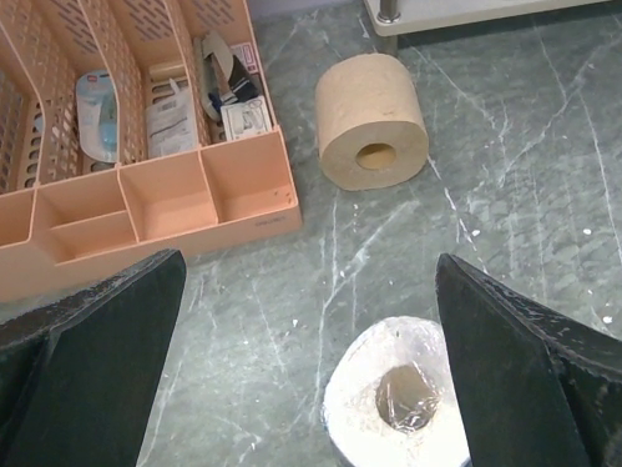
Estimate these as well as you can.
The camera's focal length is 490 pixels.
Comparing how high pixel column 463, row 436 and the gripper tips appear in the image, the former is lower.
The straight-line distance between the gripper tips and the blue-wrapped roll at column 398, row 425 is 19.8 centimeters.
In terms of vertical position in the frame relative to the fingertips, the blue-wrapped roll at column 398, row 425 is further down.
